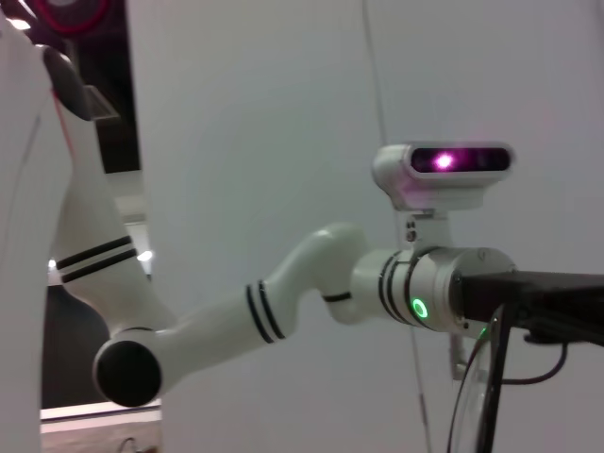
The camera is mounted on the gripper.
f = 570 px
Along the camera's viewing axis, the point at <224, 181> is 87.4 cm out.
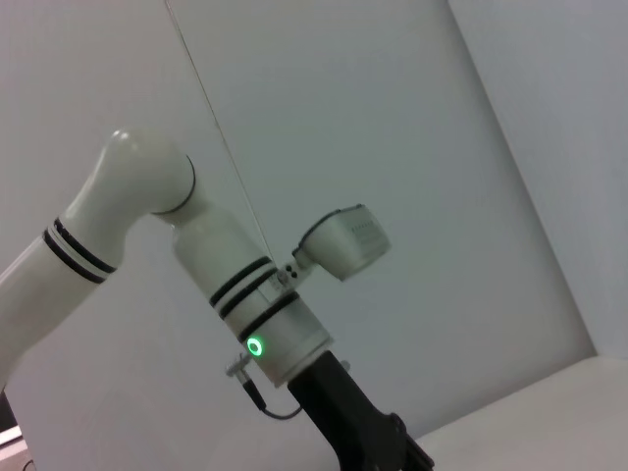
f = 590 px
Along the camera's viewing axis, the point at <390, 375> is 84.3 cm out.
